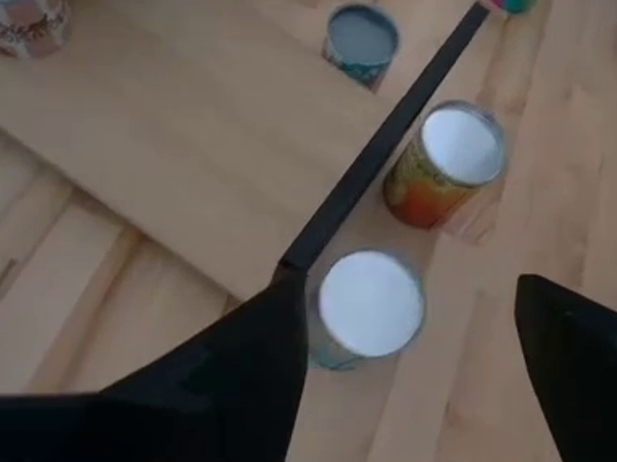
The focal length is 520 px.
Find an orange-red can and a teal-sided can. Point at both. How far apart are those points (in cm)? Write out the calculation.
Orange-red can: pixel (450, 163), depth ≈ 36.9 cm
Teal-sided can: pixel (360, 47), depth ≈ 44.1 cm
Gap in the image plane ≈ 12.4 cm
Depth gap = 44.1 − 36.9 = 7.2 cm
Total distance = √(gap in the image plane² + depth gap²) = √(12.4² + 7.2²) = 14.3 cm
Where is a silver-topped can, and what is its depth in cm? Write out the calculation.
Position in the image: (366, 303)
Edge pixels: (366, 250), (366, 358)
Size in the image = 358 − 250 = 108 px
Real size ≈ 6.5 cm
Depth = focal length × real size / size in the image = 520 × 6.5 / 108 = 31.3 cm
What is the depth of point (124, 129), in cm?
36.8
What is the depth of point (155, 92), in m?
0.384
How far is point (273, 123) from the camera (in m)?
0.402
